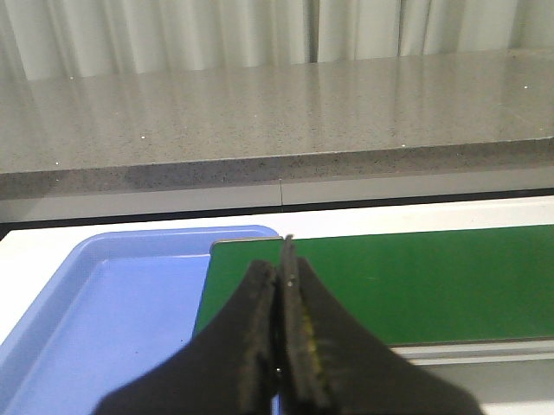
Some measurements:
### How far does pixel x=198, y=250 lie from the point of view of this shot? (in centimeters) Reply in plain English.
The image puts pixel x=198, y=250 at a depth of 55.2 cm.

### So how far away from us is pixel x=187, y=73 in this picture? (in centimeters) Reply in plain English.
From the lens, pixel x=187, y=73 is about 110.2 cm away.

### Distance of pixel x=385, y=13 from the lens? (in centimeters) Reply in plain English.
From the viewpoint of this photo, pixel x=385, y=13 is 103.1 cm away.

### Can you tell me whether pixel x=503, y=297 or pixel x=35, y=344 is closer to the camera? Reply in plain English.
Of the two, pixel x=503, y=297 and pixel x=35, y=344, the one nearest the camera is pixel x=503, y=297.

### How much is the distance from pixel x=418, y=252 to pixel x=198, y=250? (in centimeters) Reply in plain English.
distance from pixel x=418, y=252 to pixel x=198, y=250 is roughly 27.5 cm

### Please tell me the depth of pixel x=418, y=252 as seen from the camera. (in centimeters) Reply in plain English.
The range from the camera to pixel x=418, y=252 is 42.5 cm.

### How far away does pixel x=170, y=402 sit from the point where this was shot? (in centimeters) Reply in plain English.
The camera sees pixel x=170, y=402 at a depth of 6.1 cm.

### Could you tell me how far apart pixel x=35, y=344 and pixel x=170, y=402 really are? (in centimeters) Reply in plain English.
The distance from pixel x=35, y=344 to pixel x=170, y=402 is 44.3 cm.

